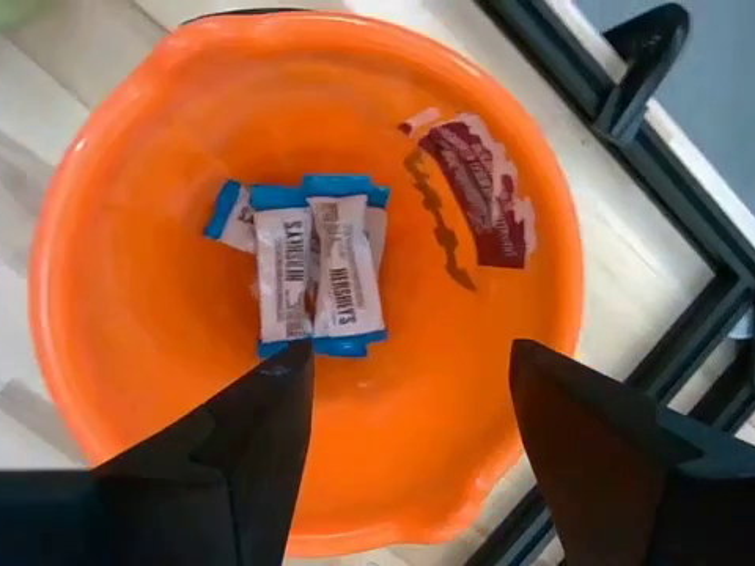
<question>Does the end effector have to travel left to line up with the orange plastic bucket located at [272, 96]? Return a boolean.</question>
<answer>true</answer>
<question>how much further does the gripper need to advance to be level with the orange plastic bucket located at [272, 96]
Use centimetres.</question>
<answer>9.7 cm</answer>
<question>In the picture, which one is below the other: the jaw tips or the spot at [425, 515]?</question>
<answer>the spot at [425, 515]</answer>
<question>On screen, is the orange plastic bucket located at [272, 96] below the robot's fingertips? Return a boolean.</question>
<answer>false</answer>
